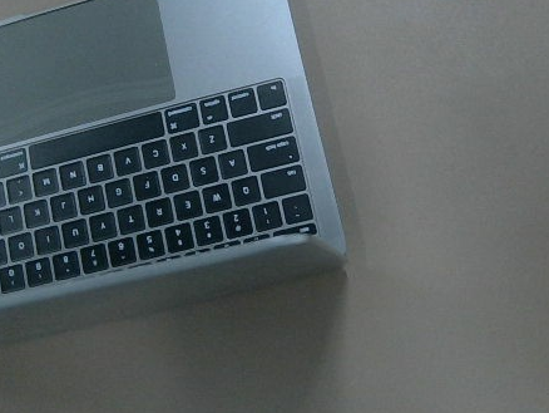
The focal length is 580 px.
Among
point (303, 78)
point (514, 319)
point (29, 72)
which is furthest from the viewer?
point (29, 72)

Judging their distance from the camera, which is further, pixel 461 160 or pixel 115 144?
pixel 115 144

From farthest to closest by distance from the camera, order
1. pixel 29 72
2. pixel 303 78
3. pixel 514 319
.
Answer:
pixel 29 72 > pixel 303 78 > pixel 514 319

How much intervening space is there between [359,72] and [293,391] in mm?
201

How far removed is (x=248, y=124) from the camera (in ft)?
1.195

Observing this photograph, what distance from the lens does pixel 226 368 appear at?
360 millimetres

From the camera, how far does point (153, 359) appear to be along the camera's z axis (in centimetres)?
36.8

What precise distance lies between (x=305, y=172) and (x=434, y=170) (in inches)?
3.11

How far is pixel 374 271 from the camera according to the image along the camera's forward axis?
350 millimetres

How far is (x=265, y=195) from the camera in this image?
357mm

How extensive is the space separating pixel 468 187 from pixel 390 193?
47 millimetres

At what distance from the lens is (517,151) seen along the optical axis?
0.344 meters

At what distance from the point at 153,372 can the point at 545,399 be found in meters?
0.232

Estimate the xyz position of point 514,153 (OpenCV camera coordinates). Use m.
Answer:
(0.145, -0.032, 0.344)

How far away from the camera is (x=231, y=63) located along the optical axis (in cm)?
37.1

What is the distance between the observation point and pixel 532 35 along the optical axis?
35.0 centimetres

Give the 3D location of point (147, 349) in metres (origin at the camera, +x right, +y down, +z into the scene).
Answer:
(-0.079, 0.089, 0.370)

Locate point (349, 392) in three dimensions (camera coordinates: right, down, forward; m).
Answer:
(0.044, 0.110, 0.346)

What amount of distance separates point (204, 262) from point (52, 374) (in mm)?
223

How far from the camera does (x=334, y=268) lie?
34.3cm

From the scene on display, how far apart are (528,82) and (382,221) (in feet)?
0.405
